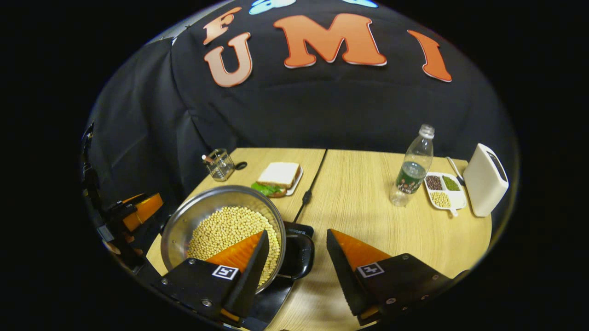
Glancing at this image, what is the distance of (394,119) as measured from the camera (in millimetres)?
358

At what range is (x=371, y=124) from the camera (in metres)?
0.415

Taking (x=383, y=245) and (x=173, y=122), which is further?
(x=173, y=122)

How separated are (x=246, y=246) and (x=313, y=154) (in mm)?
402

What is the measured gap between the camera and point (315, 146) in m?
0.558

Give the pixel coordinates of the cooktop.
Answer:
(294, 228)

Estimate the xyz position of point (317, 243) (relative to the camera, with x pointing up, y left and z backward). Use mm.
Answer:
(-144, -37, -221)

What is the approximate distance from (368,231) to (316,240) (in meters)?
0.095

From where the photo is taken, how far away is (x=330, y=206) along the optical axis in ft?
0.943

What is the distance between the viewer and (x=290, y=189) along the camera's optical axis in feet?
1.106

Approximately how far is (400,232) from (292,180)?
26.3cm

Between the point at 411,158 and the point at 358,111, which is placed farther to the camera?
the point at 358,111

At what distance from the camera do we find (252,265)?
7.7cm

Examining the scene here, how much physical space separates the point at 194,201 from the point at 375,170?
448mm

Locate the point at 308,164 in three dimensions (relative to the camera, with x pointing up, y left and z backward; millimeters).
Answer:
(15, -40, -427)

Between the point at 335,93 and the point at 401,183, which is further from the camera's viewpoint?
the point at 335,93

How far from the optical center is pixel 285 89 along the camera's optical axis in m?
0.412

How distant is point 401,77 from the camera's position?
0.789 feet
